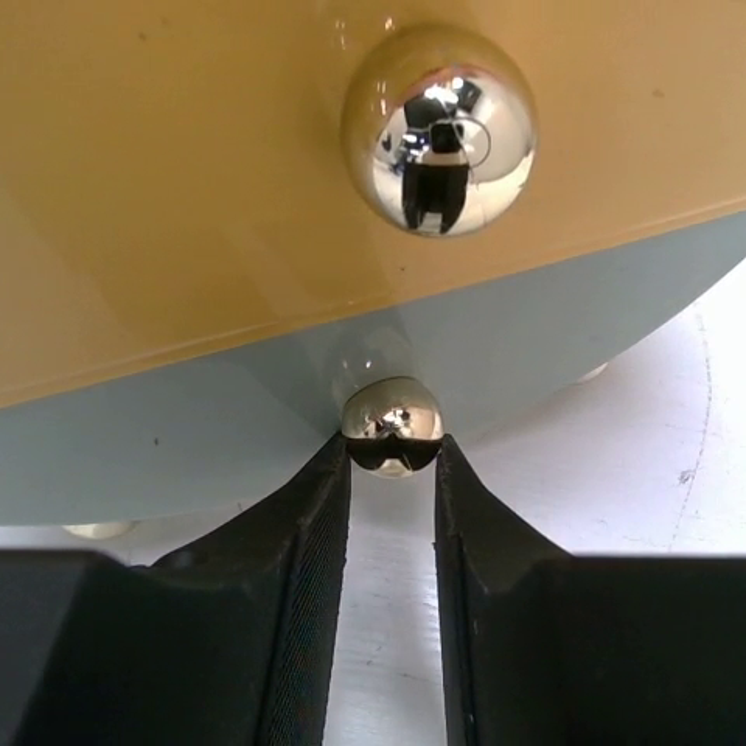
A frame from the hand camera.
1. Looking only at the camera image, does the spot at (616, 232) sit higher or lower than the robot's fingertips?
higher
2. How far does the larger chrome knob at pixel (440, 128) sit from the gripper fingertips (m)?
0.090
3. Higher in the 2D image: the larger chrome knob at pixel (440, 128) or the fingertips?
the larger chrome knob at pixel (440, 128)
